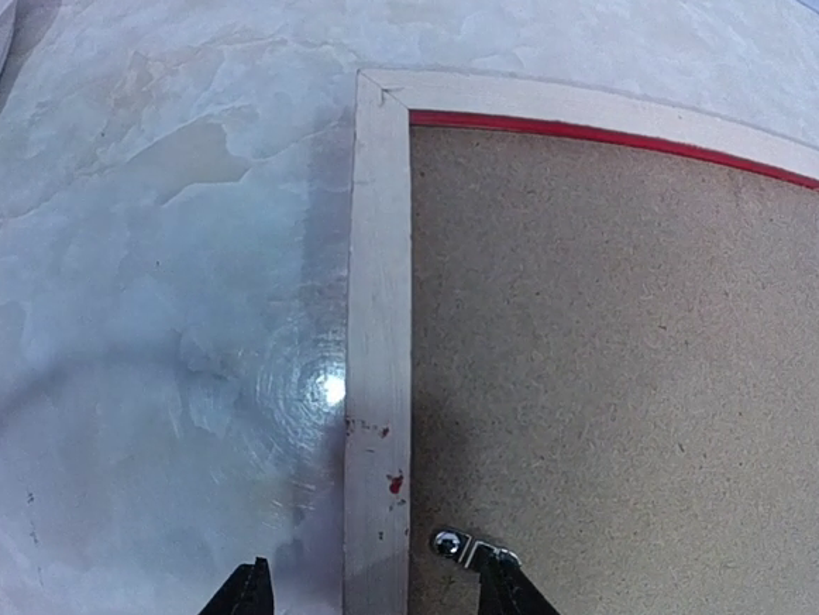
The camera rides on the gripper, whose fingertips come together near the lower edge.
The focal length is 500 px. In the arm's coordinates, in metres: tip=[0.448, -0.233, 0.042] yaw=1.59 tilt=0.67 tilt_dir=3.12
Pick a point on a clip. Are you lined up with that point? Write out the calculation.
Clip: pixel (471, 549)
Spot straight below the gripper: (372, 569)
Error right in the picture: about 0.026 m
Error up in the picture: about 0.002 m
Picture right, in the arm's axes = (cos(yaw), sin(yaw)) = (cos(1.59), sin(1.59)) = (-0.019, 1.000)
Picture up, in the arm's axes = (-sin(yaw), cos(yaw)) = (-1.000, -0.019)
Move = error right * picture right + error up * picture up = 0.026 * (-0.019, 1.000) + 0.002 * (-1.000, -0.019) = (-0.002, 0.026) m
New position = tip + move = (0.448, -0.233) + (-0.002, 0.026) = (0.446, -0.207) m
Distance to move = sqrt((-0.002)^2 + 0.026^2) = 0.026 m
Lined up (within 0.02 m)? 0.026 >= 0.02, so no
